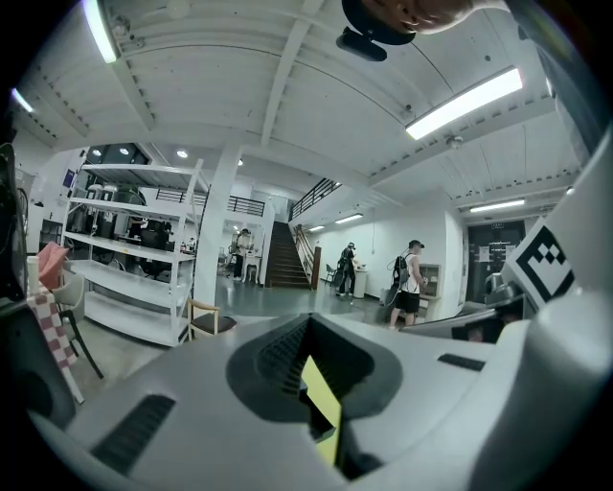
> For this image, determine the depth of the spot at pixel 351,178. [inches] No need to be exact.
about 93 inches
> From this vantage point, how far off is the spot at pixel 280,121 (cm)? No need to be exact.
about 150 centimeters
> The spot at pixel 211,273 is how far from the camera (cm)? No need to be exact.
about 153 centimeters
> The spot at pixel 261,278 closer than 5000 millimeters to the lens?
yes
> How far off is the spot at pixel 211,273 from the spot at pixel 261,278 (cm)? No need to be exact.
about 199 centimeters
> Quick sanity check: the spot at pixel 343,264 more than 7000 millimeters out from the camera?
no
